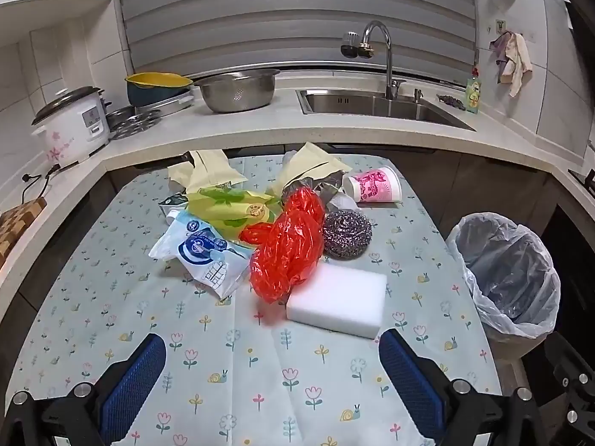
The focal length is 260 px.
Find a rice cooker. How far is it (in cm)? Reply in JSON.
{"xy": [71, 128], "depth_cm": 53.6}
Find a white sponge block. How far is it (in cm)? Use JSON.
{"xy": [343, 299], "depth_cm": 26.0}
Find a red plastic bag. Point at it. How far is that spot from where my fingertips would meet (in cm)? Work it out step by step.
Where the fingertips would meet: pixel (269, 324), depth ≈ 13.1 cm
Red plastic bag: pixel (289, 251), depth ≈ 24.4 cm
Forward = object depth − fingertip depth = 24.4 − 13.1 = 11.3 cm
Right of the fingertips ≈ 1.8 cm
Down from the fingertips ≈ -3.9 cm
Straight-line distance = √(forward² + right² + down²) = √(11.3² + 1.8² + (-3.9)²) = 12.1 cm
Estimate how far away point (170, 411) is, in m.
0.218
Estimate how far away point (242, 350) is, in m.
0.264
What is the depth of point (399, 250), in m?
0.338
